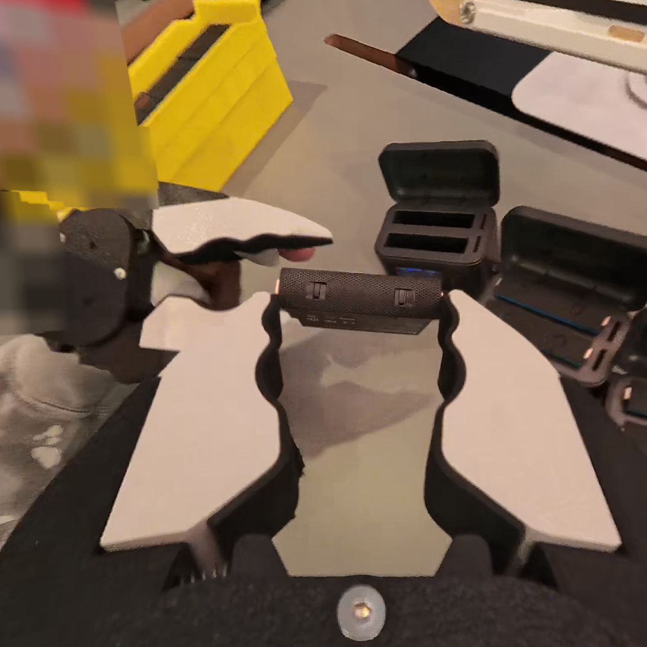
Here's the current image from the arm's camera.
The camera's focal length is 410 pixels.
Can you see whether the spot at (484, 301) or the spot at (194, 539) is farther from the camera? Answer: The spot at (484, 301).
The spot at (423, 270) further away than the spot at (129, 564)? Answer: Yes.
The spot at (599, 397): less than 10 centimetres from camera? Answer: No.
